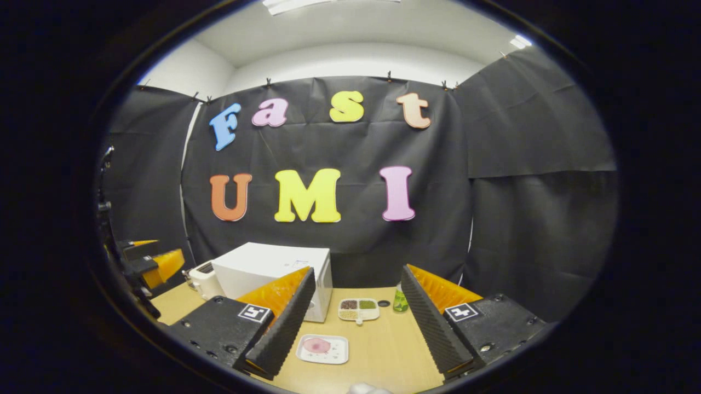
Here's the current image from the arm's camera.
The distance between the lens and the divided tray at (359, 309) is 56.2 cm.
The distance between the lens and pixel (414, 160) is 86.9 cm.
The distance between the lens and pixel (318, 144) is 88.1 cm.
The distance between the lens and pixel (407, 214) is 87.6 cm.
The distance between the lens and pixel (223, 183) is 84.3 cm.
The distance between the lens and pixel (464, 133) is 86.1 cm.
